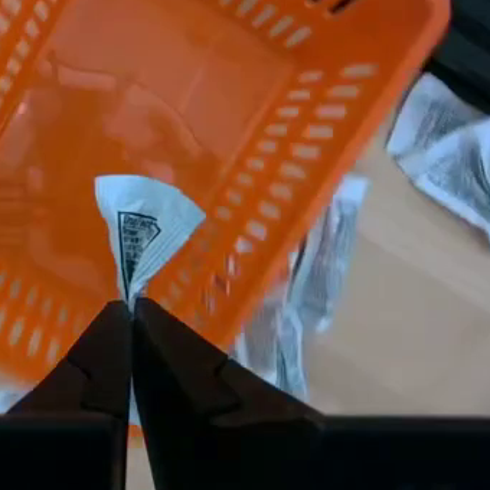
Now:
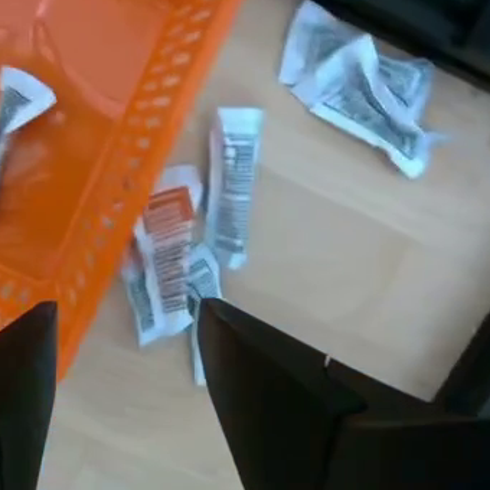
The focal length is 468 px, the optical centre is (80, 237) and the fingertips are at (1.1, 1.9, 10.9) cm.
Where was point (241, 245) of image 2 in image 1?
[330, 310]
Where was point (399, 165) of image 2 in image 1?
out of view
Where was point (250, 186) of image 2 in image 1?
[346, 252]
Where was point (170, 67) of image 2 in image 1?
[303, 136]
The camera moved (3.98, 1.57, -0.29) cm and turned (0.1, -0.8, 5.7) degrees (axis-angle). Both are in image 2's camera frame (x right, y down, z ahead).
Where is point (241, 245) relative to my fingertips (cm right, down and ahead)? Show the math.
Same point in image 1: (330, 310)
Lens distortion: small
Corrected for the turn = (330, 310) rotated by (-0.1, 0.8, -5.7) degrees = (345, 286)
Parallax in x = 345 − 241 = 104 px
Pixels from centre = 345 − 80 = 265 px
Depth = (focal length × move right − pixels from centre × move ahead) ÷ parallax = (468 × 3.98 − 265 × (-0.29)) ÷ 104 = (1862.64 − (-76.85)) ÷ 104 = 1939.49 ÷ 104 = 18.6 cm
Right of the camera = (x − centre x) × depth ÷ focal length = (241 − 80) × 18.6 ÷ 468 = 6.4 cm
Down from the camera = (y − centre y) × depth ÷ focal length = (245 − 237) × 18.6 ÷ 468 = 0.3 cm
Offset = (right, down, depth) − fingertips = (6.4, 0.3, 18.6) − (1.1, 1.9, 10.9) = (5.3, -1.6, 7.7) cm
If I closed now, would that point be between the fingertips? no
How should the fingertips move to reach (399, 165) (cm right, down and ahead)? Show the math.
Same point in image 1: out of view, so can't triangulate
Depth by eye ≈ 18.0 cm
Right of the camera = (x − centre x) × depth ÷ focal length = (399 − 80) × 18.0 ÷ 468 = 12.3 cm
Down from the camera = (y − centre y) × depth ÷ focal length = (165 − 237) × 18.0 ÷ 468 = -2.8 cm
Offset = (right, down, depth) − fingertips = (12.3, -2.8, 18.0) − (1.1, 1.9, 10.9) = (11.2, -4.7, 7.1) cm
If I closed now, would that point be between the fingertips? no
